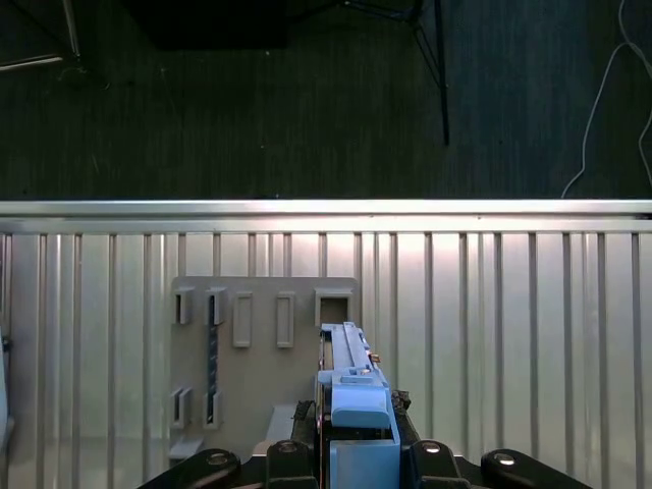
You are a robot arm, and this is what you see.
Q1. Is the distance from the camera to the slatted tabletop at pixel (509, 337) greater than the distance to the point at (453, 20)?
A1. no

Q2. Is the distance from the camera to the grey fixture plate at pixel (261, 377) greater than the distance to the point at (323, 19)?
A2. no

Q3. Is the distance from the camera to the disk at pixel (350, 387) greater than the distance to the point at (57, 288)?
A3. no

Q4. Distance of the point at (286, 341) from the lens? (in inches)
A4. 17.1

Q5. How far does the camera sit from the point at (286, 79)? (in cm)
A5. 128.7

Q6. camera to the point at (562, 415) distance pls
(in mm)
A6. 449

